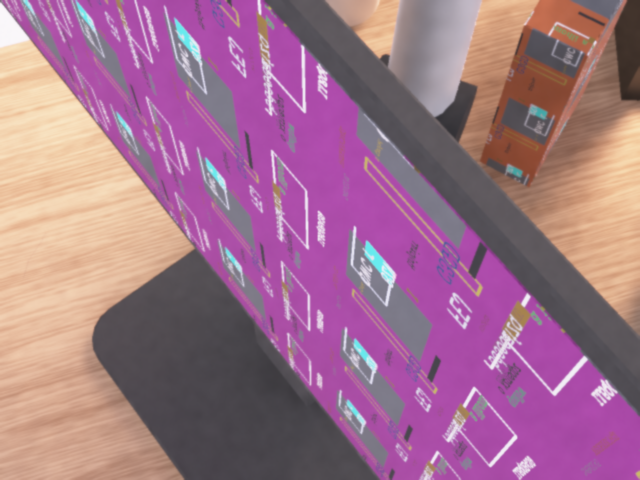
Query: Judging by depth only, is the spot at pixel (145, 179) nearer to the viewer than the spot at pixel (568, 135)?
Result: Yes.
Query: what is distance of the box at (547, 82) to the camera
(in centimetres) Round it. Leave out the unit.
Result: 62
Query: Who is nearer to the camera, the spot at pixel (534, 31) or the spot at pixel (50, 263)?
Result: spot at pixel (534, 31)
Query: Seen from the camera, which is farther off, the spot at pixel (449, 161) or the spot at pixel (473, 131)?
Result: spot at pixel (473, 131)
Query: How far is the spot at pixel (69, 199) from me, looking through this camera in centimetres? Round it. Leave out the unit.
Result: 73
